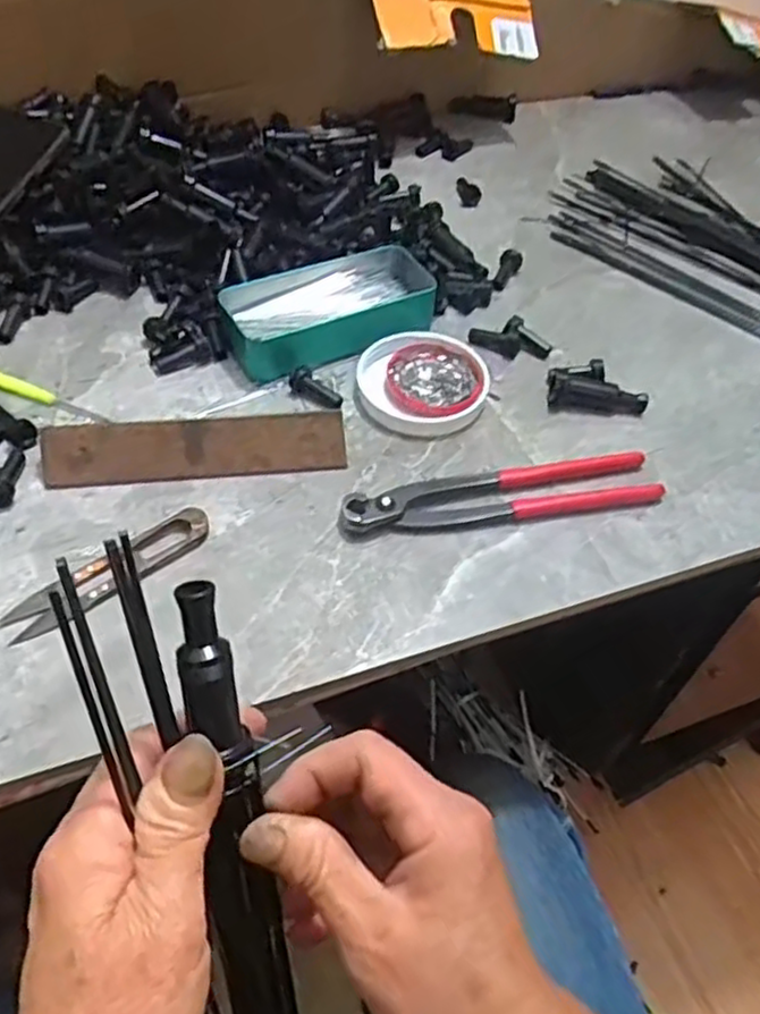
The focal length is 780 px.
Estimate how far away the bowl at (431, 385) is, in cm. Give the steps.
Endpoints: (355, 385), (490, 385)
Physical size ≈ 9.2 cm
Size in pixels = 490 - 355 = 135 px
Distance from the camera = focal length · physical size / size in pixels = 780 · 9.2 / 135 = 53.2 cm
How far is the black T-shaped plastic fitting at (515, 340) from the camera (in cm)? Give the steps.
Endpoints: (473, 328), (548, 357)
Physical size ≈ 6.0 cm
Size in pixels = √((548 - 473)² + (357 - 328)²) = 80 px
Distance from the camera = focal length · physical size / size in pixels = 780 · 6.0 / 80 = 58.5 cm
